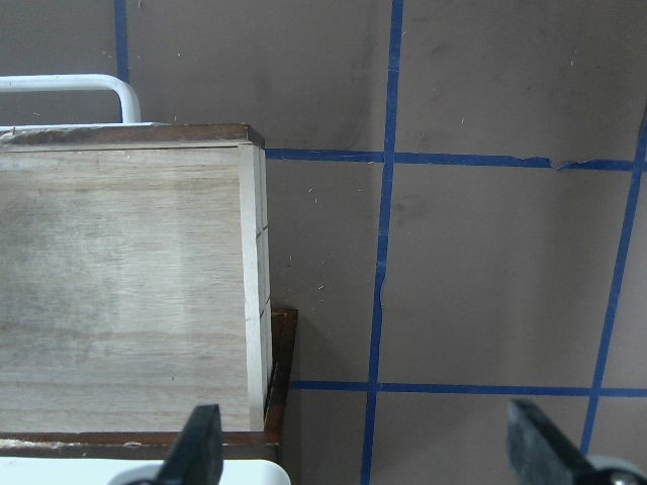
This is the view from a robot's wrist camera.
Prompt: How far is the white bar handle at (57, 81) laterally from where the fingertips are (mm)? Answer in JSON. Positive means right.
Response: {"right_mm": -179}

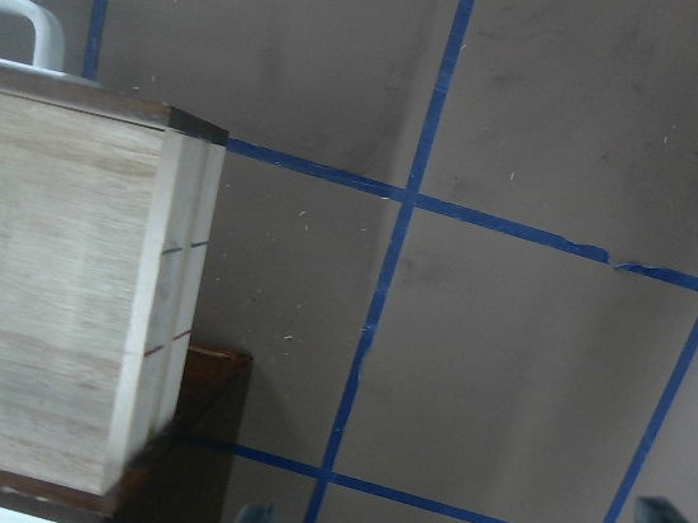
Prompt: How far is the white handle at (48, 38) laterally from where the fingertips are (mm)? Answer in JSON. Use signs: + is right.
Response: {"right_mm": -183}

